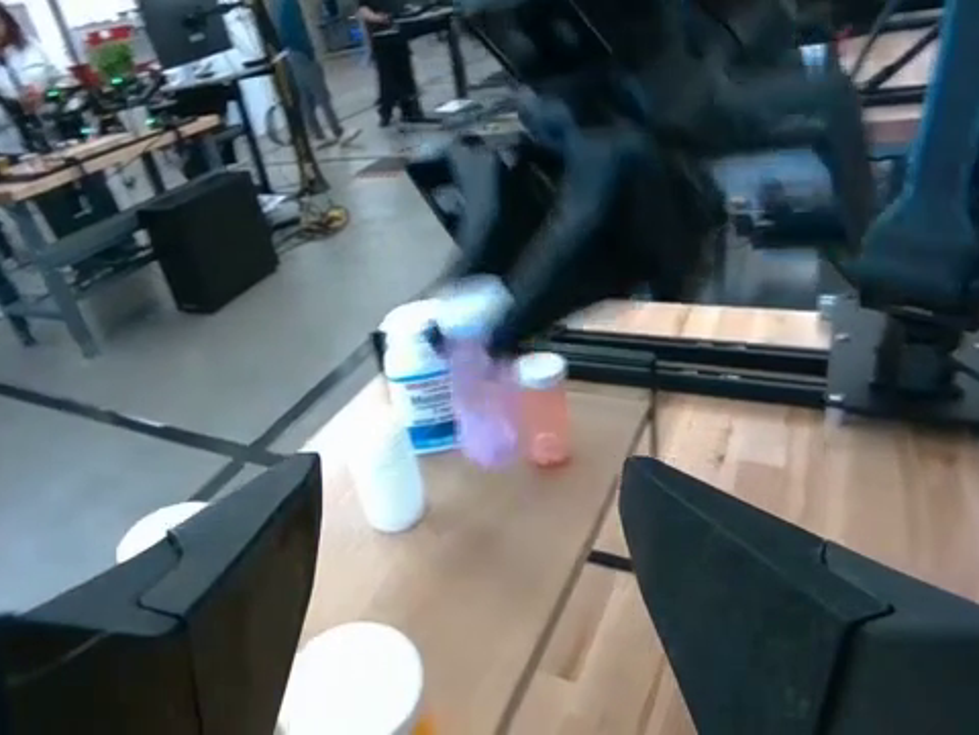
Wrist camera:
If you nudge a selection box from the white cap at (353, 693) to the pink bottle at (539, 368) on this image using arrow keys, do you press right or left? Right
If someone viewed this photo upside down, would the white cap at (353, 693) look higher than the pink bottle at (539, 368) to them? Yes
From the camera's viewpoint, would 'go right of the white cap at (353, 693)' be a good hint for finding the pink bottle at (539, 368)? Yes
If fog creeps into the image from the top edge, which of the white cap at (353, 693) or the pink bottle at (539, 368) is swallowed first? The pink bottle
